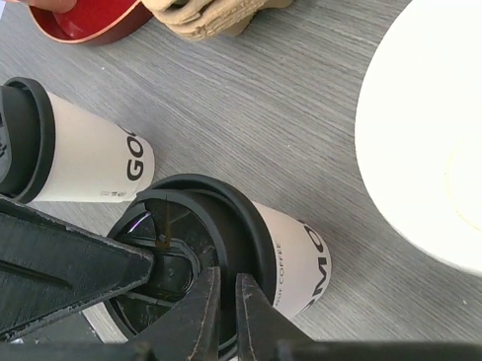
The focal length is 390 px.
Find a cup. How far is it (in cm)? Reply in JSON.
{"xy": [40, 148], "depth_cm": 25.0}
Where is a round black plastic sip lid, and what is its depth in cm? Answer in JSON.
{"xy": [14, 122], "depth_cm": 24.5}
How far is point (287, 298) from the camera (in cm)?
17.7
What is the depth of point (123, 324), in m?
0.176
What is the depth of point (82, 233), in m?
0.157
